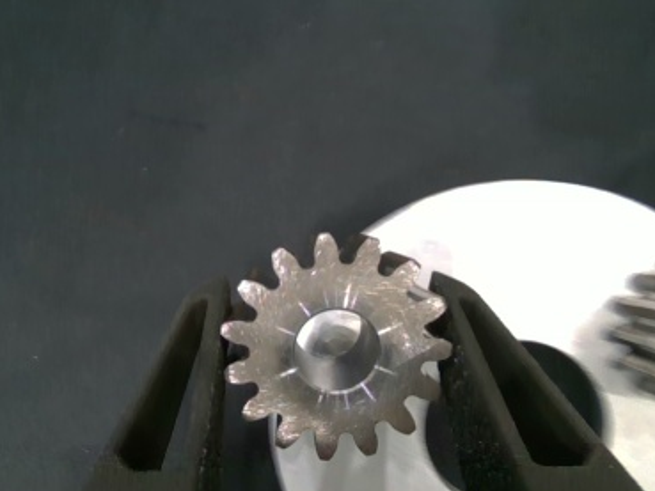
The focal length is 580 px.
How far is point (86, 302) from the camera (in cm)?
18.9
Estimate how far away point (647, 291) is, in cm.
14.8
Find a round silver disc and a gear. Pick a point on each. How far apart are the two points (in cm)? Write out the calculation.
Round silver disc: at (544, 241), depth ≈ 15.3 cm
Gear: at (339, 342), depth ≈ 10.5 cm
Difference in the image plane ≈ 6.5 cm
Depth difference = 15.3 − 10.5 = 4.8 cm
Total distance = √(difference in the image plane² + depth difference²) = √(6.5² + 4.8²) = 8.1 cm
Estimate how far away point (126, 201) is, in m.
0.18
